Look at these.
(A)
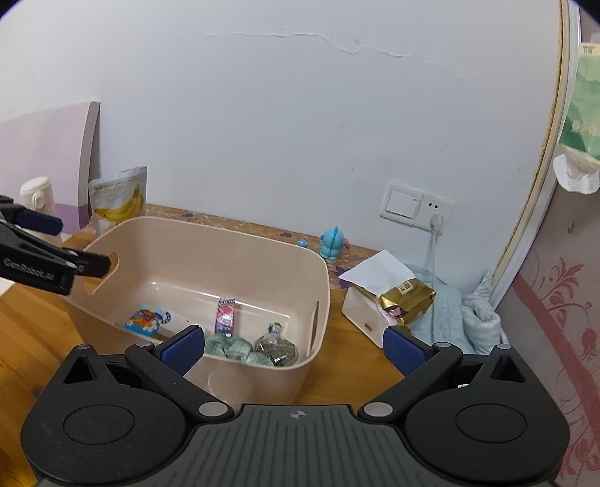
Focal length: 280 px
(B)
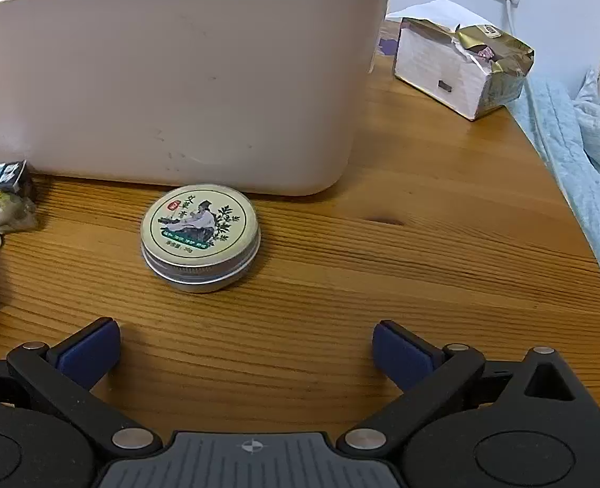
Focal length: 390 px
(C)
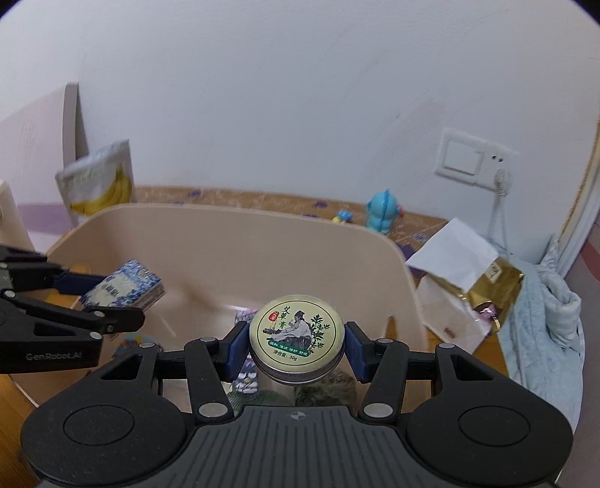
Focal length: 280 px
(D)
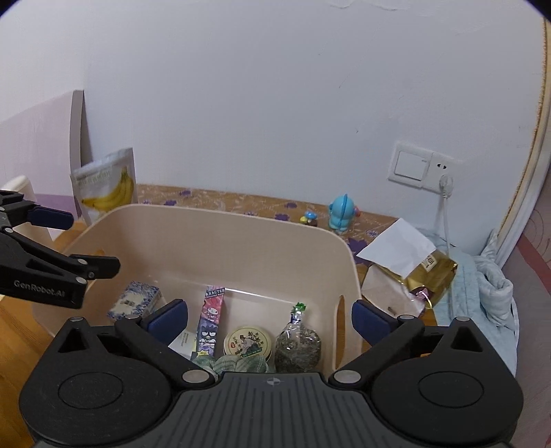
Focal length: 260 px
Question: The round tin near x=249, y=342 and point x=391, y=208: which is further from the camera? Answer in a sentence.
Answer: That's point x=391, y=208.

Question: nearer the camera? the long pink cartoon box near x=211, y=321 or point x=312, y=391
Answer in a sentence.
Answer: That's point x=312, y=391.

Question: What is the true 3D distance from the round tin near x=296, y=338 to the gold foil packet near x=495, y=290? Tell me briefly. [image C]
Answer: Roughly 251 mm.

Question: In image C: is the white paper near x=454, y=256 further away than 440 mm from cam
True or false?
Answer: False

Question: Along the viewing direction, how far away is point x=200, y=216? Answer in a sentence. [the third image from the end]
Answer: That's 171 mm.

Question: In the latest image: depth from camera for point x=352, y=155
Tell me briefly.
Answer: Somewhere near 499 mm.

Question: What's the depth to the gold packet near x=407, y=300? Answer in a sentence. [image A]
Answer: Its depth is about 409 mm.

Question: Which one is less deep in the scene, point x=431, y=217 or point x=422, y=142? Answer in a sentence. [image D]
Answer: I'd say point x=422, y=142.

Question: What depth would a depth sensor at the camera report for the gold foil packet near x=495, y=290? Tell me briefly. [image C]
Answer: Approximately 250 mm.

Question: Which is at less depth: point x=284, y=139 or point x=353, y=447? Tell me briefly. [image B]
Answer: Point x=353, y=447, I think.

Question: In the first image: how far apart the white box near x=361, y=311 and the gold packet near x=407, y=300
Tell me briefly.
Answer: Straight line: 73 mm.

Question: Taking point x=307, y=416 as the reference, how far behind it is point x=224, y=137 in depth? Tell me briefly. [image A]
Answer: Roughly 521 mm.

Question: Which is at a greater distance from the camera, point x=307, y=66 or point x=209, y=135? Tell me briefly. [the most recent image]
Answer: point x=209, y=135

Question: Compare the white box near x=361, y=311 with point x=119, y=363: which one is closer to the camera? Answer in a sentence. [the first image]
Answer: Point x=119, y=363 sits closer.

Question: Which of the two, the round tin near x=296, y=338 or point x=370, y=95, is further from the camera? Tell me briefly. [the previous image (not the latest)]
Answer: point x=370, y=95

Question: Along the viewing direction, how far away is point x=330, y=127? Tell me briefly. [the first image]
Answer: About 544 mm from the camera.

